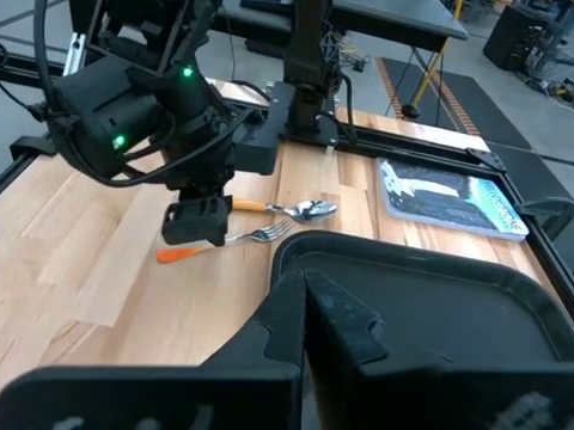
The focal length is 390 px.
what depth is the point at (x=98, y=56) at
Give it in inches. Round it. Estimated at 11 inches.
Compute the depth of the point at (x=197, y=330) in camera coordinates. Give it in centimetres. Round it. That's 38 centimetres.
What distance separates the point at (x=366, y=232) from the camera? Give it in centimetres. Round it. Looks like 56 centimetres.
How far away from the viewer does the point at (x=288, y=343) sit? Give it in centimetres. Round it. The depth is 6 centimetres.
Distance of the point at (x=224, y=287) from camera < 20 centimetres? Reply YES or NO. NO
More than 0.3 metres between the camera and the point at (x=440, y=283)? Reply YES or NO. YES
